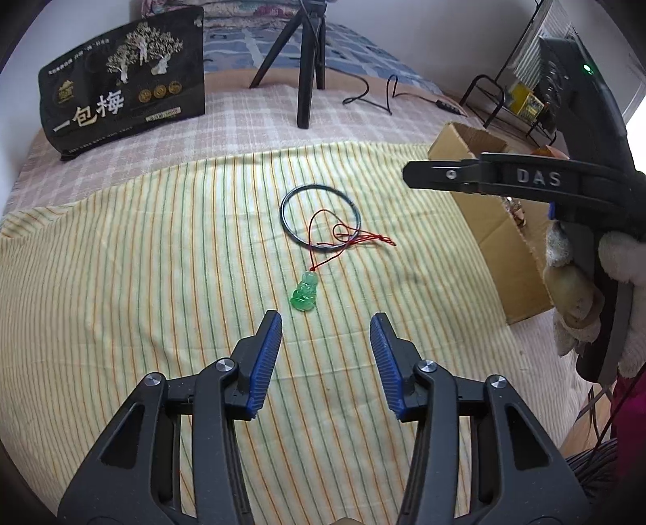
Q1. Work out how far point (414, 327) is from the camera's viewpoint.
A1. Looking through the camera, point (414, 327) is about 7.1 inches away.

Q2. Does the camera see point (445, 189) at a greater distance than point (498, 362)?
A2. no

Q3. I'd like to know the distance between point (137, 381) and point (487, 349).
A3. The segment joining point (137, 381) and point (487, 349) has a length of 11.4 inches.

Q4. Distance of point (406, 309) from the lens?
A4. Looking through the camera, point (406, 309) is about 7.4 inches away.

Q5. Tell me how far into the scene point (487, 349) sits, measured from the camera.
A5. Point (487, 349) lies at roughly 7.4 inches from the camera.

